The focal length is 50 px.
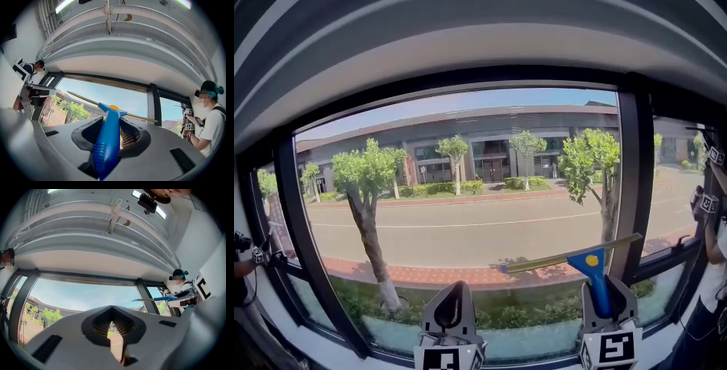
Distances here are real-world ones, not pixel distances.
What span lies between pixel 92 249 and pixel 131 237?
483mm

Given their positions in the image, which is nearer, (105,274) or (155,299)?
(155,299)

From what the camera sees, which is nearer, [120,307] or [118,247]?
[120,307]

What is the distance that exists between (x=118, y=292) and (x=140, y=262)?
20.77 inches

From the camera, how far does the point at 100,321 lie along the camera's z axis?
0.071 m

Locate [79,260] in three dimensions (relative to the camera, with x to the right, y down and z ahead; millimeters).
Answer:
(-325, -193, 469)

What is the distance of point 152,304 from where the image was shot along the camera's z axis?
50.8 centimetres

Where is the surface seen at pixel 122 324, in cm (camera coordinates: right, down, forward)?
(1.8, 7.6, 7.3)

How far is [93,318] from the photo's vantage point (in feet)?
0.194

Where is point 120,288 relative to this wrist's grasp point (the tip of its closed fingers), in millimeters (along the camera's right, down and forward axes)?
(136, 93, 755)

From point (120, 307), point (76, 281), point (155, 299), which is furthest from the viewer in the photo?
point (76, 281)

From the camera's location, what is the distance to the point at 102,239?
469 millimetres

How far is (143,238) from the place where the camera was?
1.760 feet

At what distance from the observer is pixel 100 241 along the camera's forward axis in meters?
0.465

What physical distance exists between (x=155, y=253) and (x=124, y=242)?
1.938ft

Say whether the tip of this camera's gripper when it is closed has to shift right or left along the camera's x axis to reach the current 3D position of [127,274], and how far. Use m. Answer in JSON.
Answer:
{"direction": "right", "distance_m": 0.196}

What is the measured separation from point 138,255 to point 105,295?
72.3 centimetres

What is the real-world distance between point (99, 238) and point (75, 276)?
519mm

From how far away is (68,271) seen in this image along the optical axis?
54.6 centimetres

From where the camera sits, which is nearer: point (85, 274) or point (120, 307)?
point (120, 307)

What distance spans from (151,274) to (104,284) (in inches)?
31.40

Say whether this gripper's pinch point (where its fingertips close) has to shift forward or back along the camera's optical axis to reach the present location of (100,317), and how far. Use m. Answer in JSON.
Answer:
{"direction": "back", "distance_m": 0.039}

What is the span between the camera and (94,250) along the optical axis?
0.436 metres

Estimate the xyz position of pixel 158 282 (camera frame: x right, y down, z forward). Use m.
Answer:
(1.043, 0.070, 0.967)

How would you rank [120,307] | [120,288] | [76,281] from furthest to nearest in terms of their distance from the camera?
[120,288], [76,281], [120,307]

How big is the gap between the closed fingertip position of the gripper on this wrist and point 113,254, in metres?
0.480

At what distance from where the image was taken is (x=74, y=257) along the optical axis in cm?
42.8
